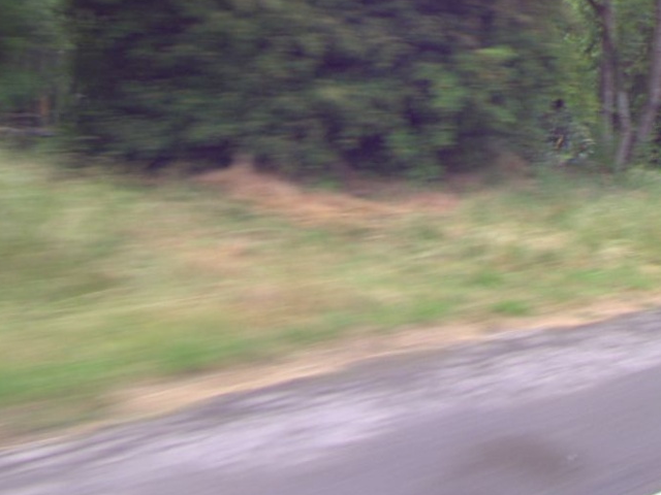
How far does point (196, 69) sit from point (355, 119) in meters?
1.90

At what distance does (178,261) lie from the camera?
6942 mm

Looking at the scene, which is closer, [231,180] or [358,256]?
[358,256]

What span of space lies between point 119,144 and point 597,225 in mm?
4658

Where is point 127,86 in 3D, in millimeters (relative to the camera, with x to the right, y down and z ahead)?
(-2238, -1717, 11284)

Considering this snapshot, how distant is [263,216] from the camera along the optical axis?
344 inches

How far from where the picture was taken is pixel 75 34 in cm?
1058

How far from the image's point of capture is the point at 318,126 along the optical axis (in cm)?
1007

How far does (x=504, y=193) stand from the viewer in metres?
10.2

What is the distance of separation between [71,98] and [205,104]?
1.52 metres

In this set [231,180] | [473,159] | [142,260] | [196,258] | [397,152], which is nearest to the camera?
[142,260]

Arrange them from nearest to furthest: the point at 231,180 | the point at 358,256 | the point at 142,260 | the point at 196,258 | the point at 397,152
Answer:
the point at 142,260, the point at 196,258, the point at 358,256, the point at 231,180, the point at 397,152

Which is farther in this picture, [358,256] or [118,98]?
[118,98]

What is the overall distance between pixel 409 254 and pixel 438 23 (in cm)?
333

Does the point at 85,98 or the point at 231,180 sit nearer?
the point at 231,180

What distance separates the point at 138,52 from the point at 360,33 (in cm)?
226

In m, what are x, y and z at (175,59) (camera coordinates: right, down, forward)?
(-1.58, -1.84, 10.35)

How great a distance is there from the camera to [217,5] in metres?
9.87

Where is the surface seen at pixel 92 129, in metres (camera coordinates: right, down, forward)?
(-2.37, -1.15, 10.29)

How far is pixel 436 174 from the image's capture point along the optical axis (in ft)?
35.1

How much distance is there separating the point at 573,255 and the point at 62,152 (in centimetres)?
582

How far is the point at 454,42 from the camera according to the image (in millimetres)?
10545

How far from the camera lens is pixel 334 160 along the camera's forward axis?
10286 mm
